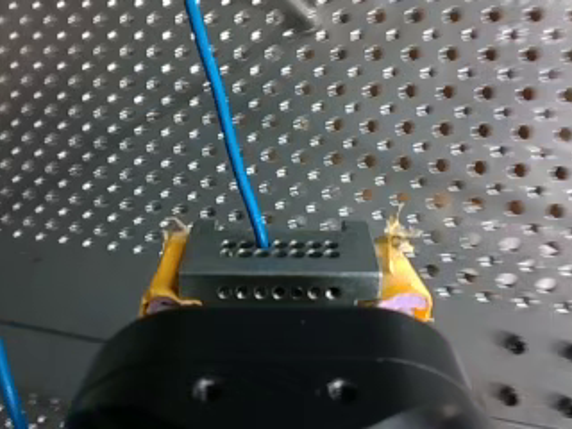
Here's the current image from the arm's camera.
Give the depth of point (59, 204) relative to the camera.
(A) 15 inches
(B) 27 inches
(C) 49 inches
A
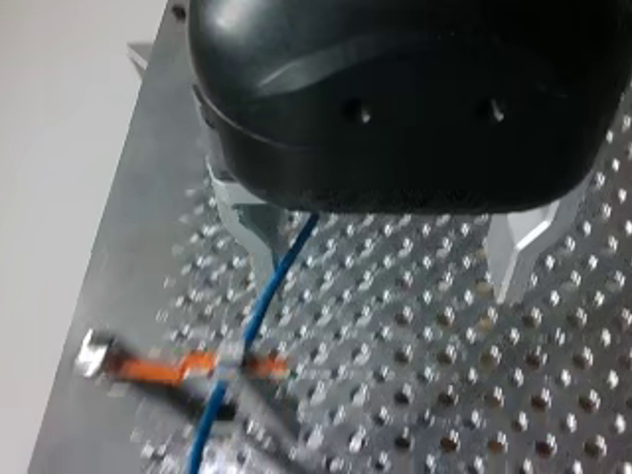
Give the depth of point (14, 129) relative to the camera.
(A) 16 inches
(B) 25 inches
A
